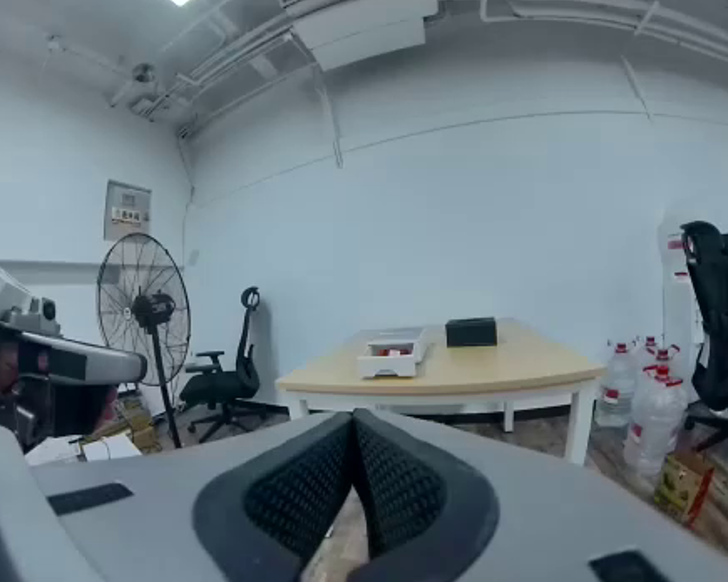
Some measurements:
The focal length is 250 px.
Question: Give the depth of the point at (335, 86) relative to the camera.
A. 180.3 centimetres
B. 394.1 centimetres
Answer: A

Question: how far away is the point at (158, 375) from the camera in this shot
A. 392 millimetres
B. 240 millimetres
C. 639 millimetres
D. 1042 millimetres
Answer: D

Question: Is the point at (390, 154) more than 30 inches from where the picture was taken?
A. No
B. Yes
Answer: B

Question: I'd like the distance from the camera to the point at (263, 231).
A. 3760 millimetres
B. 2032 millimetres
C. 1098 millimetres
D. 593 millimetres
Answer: B

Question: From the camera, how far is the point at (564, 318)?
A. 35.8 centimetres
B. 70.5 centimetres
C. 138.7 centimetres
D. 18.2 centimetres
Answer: C

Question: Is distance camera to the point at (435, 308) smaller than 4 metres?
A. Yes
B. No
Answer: A

